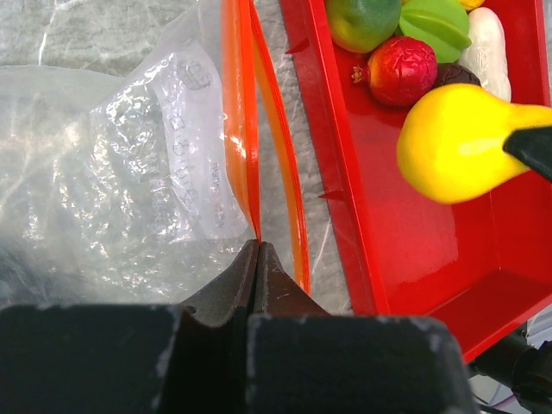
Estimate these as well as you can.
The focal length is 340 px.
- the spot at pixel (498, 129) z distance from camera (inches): 7.3
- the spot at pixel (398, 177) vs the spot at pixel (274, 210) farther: spot at pixel (398, 177)
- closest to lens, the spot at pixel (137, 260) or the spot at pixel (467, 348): spot at pixel (137, 260)
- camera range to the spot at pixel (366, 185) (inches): 15.0
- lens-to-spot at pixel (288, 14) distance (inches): 12.3
